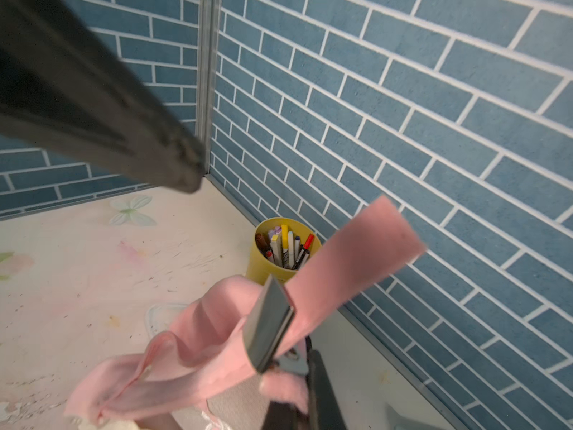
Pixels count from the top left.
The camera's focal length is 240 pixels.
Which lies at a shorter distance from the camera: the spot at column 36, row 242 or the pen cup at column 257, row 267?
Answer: The pen cup at column 257, row 267
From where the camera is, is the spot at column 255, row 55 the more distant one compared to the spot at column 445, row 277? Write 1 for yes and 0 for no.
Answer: 1
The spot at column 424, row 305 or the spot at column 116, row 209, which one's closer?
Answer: The spot at column 424, row 305
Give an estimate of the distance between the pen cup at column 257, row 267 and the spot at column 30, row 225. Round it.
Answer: Roughly 45 centimetres
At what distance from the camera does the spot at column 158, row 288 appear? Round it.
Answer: Roughly 45 centimetres
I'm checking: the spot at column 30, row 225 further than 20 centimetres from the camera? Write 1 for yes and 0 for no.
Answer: 1
